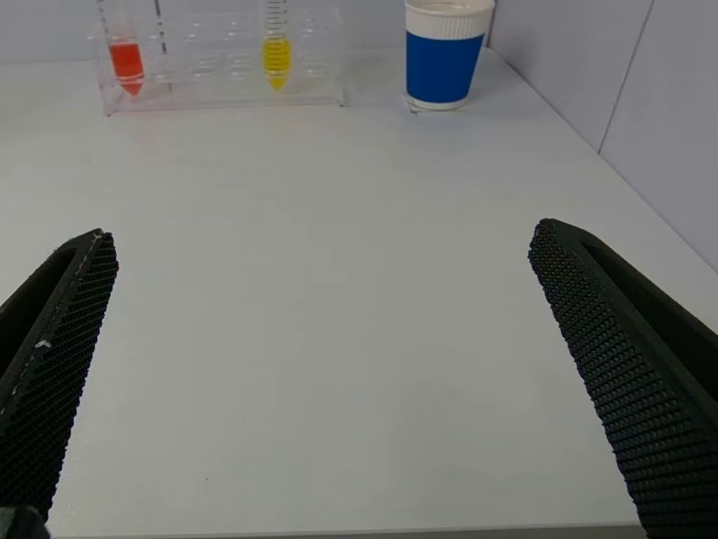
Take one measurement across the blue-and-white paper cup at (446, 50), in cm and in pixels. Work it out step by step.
Actual size: about 6.3 cm
Endpoints: (406, 50), (479, 50)
Apparent size = 479 - 406 = 73 px
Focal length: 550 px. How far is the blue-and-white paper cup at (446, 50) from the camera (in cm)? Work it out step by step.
Depth = focal length * actual size / apparent size = 550 * 6.3 / 73 = 47.5 cm
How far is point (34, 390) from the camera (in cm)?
8.4
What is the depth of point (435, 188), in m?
0.41
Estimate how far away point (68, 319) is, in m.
0.10
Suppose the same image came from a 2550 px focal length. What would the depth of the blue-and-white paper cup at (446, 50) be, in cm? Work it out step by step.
Depth = focal length * actual size / apparent size = 2550 * 6.3 / 73 = 220.1 cm
